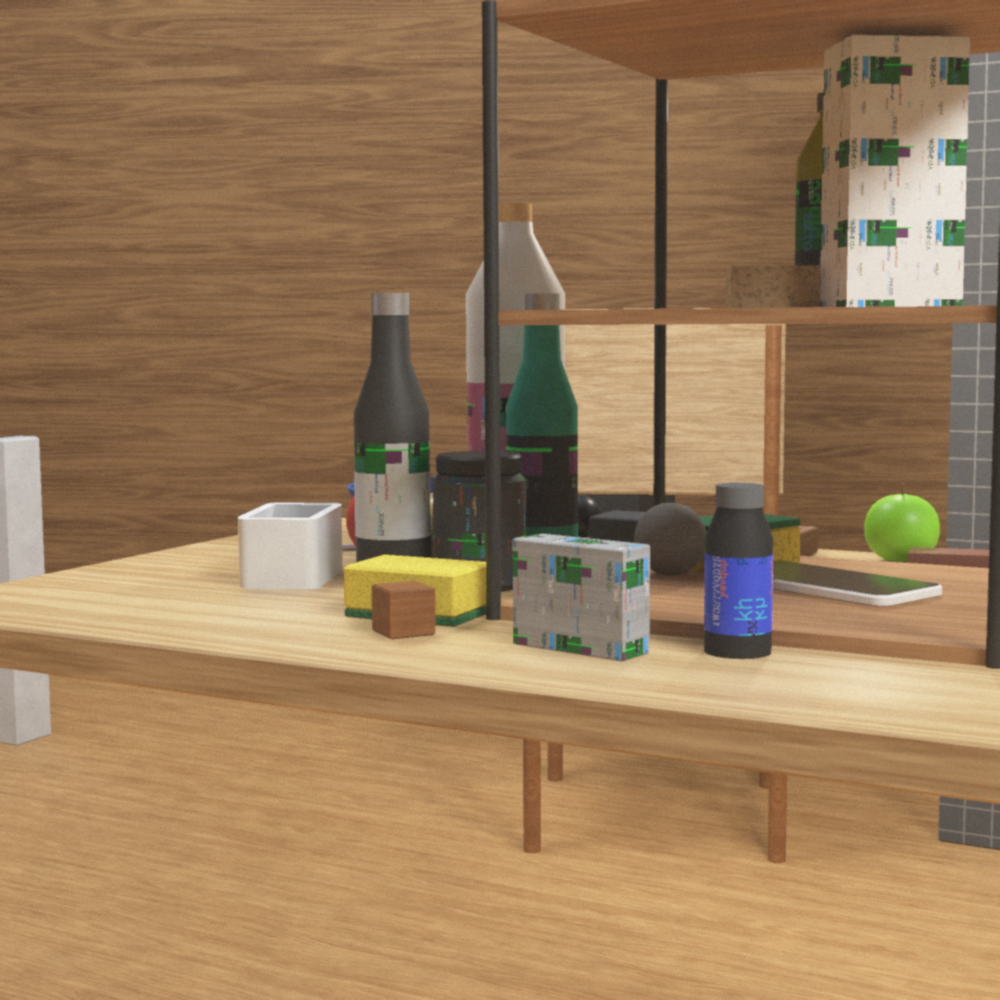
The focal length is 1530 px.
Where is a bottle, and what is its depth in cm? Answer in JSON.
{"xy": [391, 442], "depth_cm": 118.6}
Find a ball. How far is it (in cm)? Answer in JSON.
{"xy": [672, 538], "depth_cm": 117.0}
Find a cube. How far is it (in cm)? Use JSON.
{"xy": [403, 609], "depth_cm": 101.5}
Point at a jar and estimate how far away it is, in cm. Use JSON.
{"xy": [468, 508], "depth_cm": 117.1}
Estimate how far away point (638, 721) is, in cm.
84.5
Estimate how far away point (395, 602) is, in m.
1.012
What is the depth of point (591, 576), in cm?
95.2
